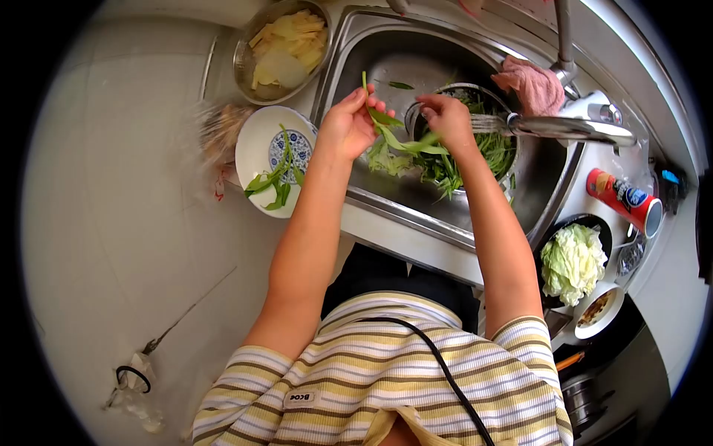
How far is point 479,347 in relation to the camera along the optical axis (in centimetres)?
19.9

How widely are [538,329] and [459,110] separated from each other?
1.038 ft

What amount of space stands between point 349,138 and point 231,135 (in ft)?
0.926

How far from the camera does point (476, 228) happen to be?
31.9 cm

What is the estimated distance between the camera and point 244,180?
47.2cm

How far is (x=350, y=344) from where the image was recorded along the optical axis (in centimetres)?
24.1

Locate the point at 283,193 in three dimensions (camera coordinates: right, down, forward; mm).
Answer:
(-185, -75, 475)

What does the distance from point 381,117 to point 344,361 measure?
30.3 cm

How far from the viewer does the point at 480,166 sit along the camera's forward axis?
0.289 meters

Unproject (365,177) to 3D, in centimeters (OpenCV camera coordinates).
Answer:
(-0.6, -13.3, 60.4)

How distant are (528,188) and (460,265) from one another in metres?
0.288

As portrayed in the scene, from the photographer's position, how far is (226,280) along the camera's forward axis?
87.6 centimetres

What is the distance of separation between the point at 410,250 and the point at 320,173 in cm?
29.6

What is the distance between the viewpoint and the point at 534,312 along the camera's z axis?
0.750ft

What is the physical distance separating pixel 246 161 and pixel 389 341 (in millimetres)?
469

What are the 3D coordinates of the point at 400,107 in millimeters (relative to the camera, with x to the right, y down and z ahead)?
(86, -315, 534)

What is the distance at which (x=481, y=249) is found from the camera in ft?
1.023

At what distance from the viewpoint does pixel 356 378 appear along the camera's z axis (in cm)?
19.3
